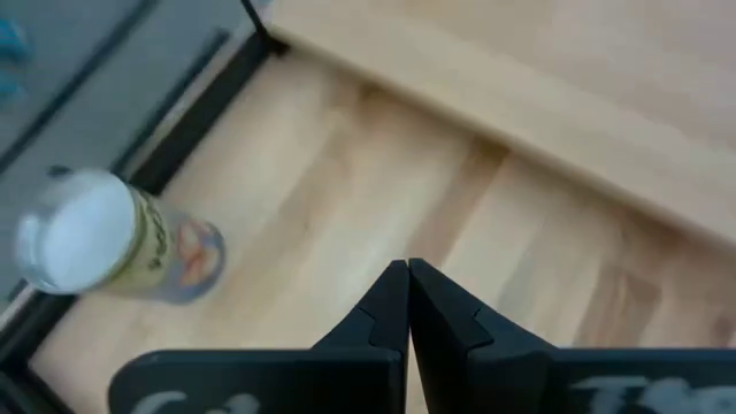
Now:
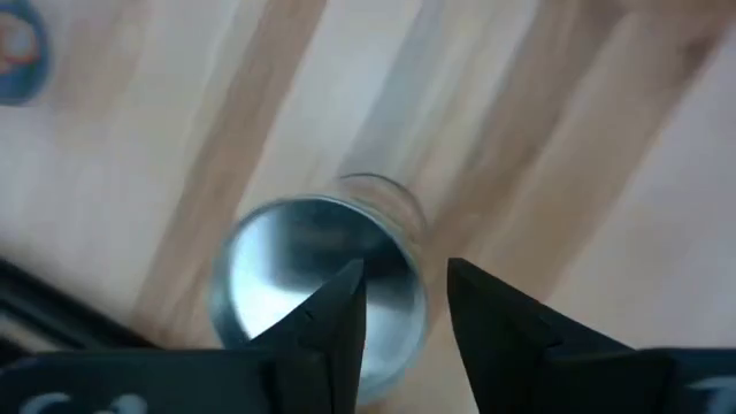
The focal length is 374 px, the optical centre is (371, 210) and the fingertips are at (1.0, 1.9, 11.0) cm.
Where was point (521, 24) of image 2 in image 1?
[587, 293]
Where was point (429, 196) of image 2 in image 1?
out of view
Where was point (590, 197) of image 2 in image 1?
out of view
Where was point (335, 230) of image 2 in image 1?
out of view
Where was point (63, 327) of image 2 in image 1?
out of view
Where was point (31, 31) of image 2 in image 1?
[219, 253]
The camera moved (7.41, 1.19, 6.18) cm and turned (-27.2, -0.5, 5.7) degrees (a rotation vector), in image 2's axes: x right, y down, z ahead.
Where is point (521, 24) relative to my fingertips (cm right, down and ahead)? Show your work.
Match in image 1: (587, 293)
Lens distortion: small
Corrected for the turn = (587, 293) rotated by (27.2, 0.5, -5.7) degrees = (595, 89)
Parallax in x = 595 - 521 = 74 px
Pixels from centre = 595 - 371 = 224 px
Depth = (focal length * move right - pixels from centre * move ahead) / parallax = (374 * 7.41 - 224 * 6.18) / 74 = (2771.34 - 1384.32) / 74 = 1387.02 / 74 = 18.7 cm
Right of the camera: about 7.6 cm
Down from the camera: about -9.4 cm
Offset = (right, down, depth) - fingertips = (7.6, -9.4, 18.7) - (1.0, 1.9, 11.0) = (6.6, -11.3, 7.7) cm
Would closing now pinch that exact spot? no
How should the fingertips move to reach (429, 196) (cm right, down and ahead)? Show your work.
Match in image 1: out of view, so can't triangulate
Depth by eye: about 21.3 cm
Right of the camera = (x - centre x) * depth / focal length = (429 - 371) * 21.3 / 374 = 3.3 cm
Down from the camera = (y - centre y) * depth / focal length = (196 - 210) * 21.3 / 374 = -0.8 cm
Offset = (right, down, depth) - fingertips = (3.3, -0.8, 21.3) - (1.0, 1.9, 11.0) = (2.3, -2.7, 10.3) cm
Would closing now pinch that exact spot? no
